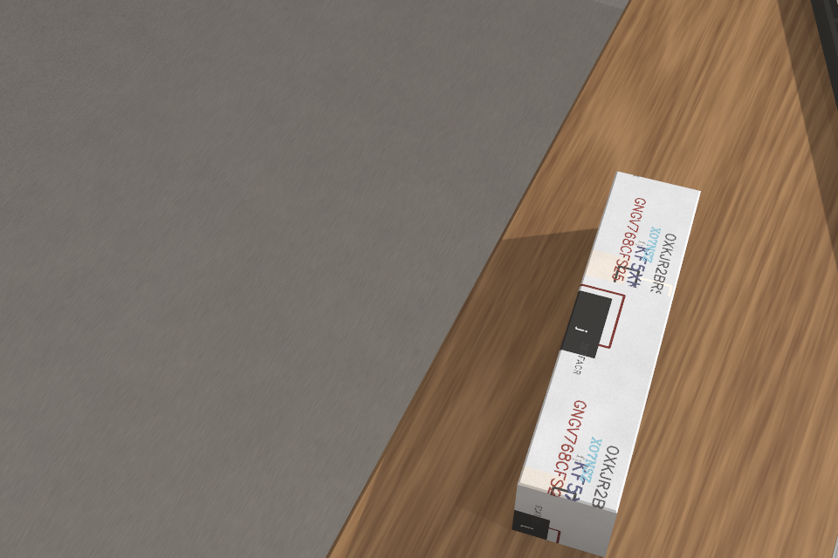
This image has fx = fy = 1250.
the box at (605, 366) depth (from camera) ... 529 millimetres
viewer distance to the point at (610, 18) ... 2078 millimetres
the point at (518, 384)-the point at (207, 442) closer to camera ... the point at (518, 384)
sensor-to-point at (495, 112) distance ... 1954 millimetres
farther of the point at (178, 395) and the point at (692, 215) ... the point at (178, 395)
measured depth of the point at (686, 194) ... 584 millimetres
the point at (207, 442) / the box at (605, 366) distance ... 1152 millimetres
